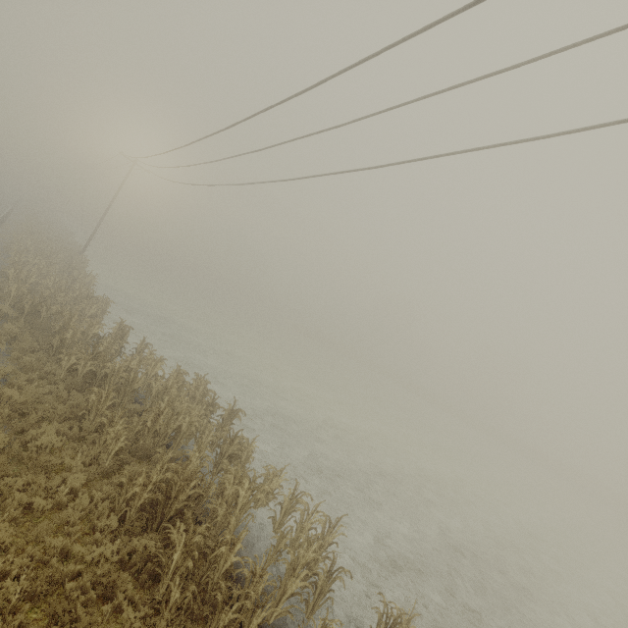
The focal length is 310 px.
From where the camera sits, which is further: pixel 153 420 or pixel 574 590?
pixel 574 590

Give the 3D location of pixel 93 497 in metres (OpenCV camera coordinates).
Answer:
(-5.71, 4.74, 8.13)

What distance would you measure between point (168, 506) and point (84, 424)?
15.3 ft

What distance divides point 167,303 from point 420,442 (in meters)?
31.7

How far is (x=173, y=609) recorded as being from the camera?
594 centimetres

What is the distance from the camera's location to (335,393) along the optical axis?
33.5m

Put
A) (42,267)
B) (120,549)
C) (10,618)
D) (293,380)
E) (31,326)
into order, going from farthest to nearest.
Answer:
(293,380)
(42,267)
(31,326)
(120,549)
(10,618)

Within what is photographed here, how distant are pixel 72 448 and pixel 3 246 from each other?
24352 millimetres

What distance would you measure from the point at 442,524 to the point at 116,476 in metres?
15.5

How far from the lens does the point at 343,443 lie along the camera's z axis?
67.7 ft

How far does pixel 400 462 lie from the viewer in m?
22.1

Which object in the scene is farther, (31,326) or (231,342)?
(231,342)

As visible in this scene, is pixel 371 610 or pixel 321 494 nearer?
pixel 371 610

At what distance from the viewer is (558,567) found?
17734 millimetres

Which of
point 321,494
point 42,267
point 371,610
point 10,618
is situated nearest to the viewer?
point 10,618

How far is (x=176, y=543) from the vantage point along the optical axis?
6992 millimetres

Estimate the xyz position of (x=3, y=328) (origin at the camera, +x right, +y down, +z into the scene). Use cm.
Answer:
(-1321, 60, 1335)
